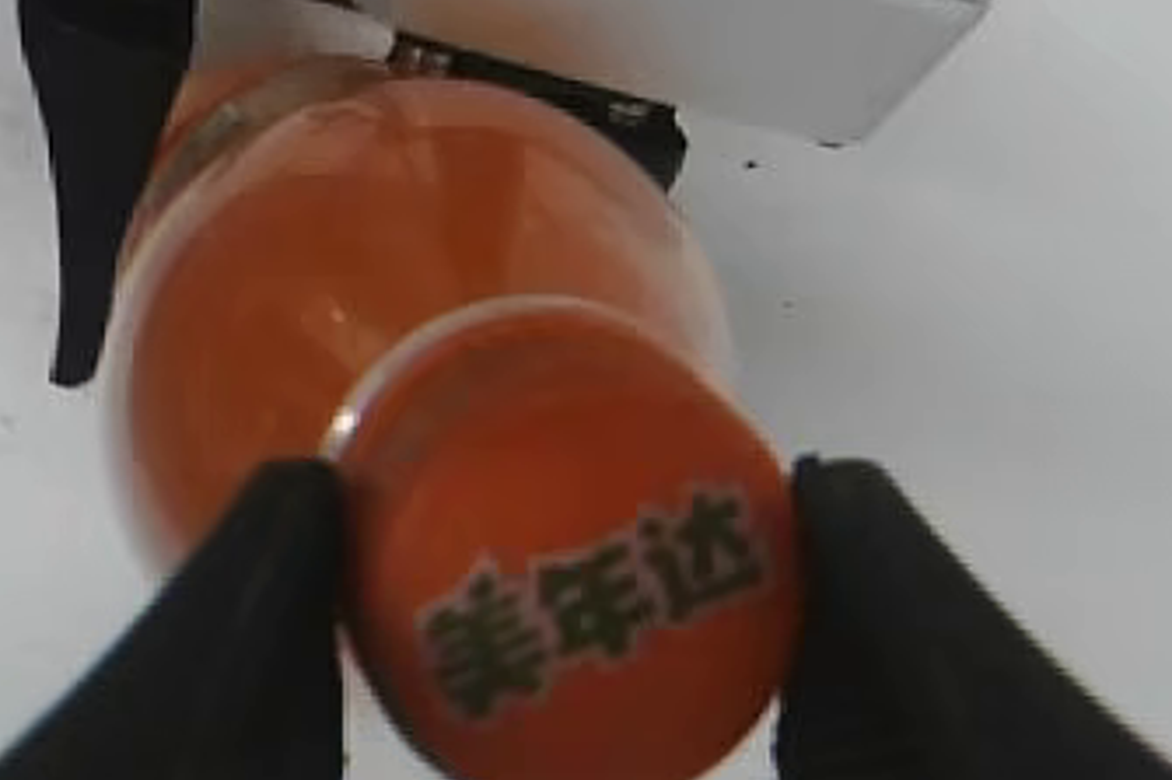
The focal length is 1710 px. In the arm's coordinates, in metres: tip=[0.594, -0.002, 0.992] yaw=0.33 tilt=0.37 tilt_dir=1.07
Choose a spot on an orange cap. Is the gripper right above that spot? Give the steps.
Orange cap: pixel (568, 599)
Where the gripper would land: (572, 591)
Offset right in the picture ≈ -0.004 m
Offset up in the picture ≈ 0.007 m
Picture right, in the arm's axes = (cos(yaw), sin(yaw)) = (cos(0.33), sin(0.33)) = (0.946, 0.324)
Picture up, in the arm's axes = (-sin(yaw), cos(yaw)) = (-0.324, 0.946)
Move = offset right × picture right + offset up × picture up = -0.004 × (0.946, 0.324) + 0.007 × (-0.324, 0.946) = (-0.006, 0.005) m
Goal = tip + move = (0.594, -0.002) + (-0.006, 0.005) = (0.588, 0.003) m
Distance to move = √((-0.006)² + 0.005²) = 0.008 m
Lined up (within 0.02 m)? 0.008 < 0.02, so yes
